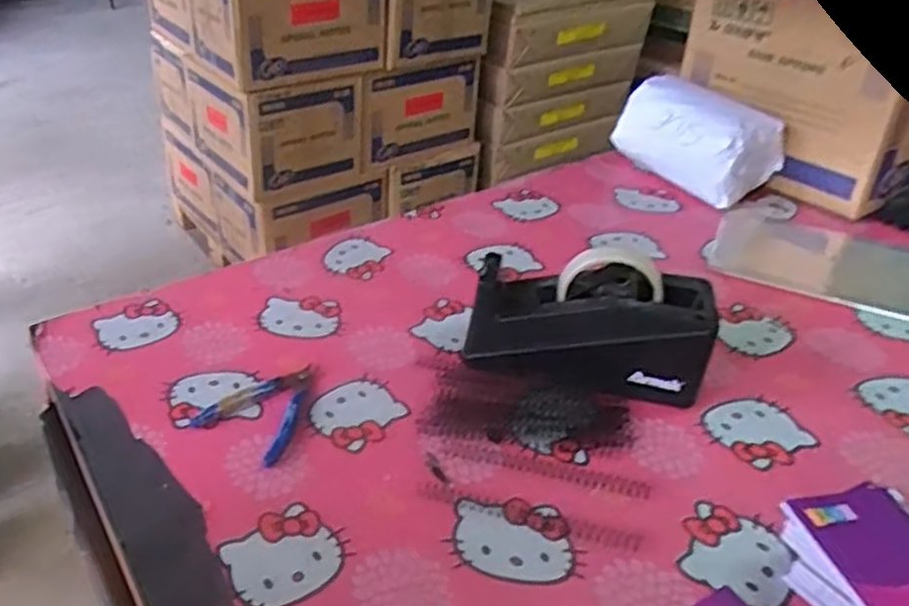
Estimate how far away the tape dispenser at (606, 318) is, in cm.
64.6
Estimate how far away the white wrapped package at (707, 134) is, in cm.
99.8
